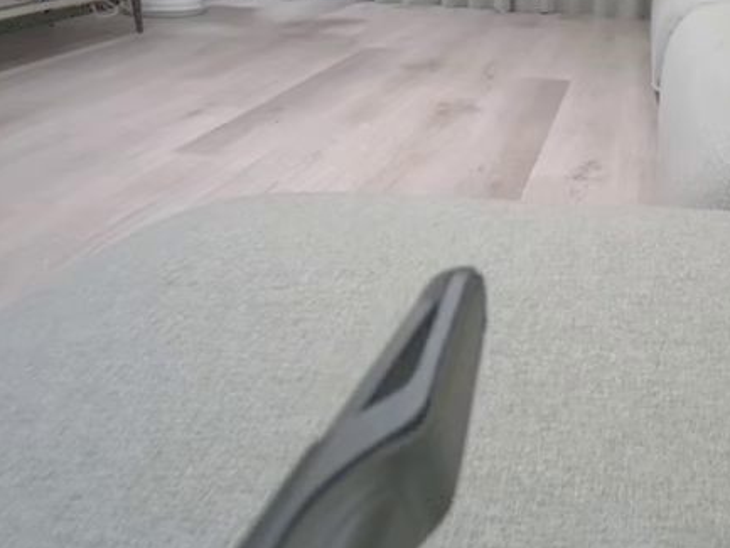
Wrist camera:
Looking at pixel x=193, y=420 and pixel x=390, y=393, what sits nearer the lens is pixel x=390, y=393.
Looking at pixel x=316, y=53 and pixel x=187, y=427, what sits nearer the lens is pixel x=187, y=427.
Looking at pixel x=700, y=107 and pixel x=498, y=230, what sits nearer the lens is pixel x=498, y=230.
In camera coordinates, pixel x=204, y=344 has a depth of 37.3cm.
Pixel x=498, y=230 and pixel x=204, y=344 are 16.5cm apart.
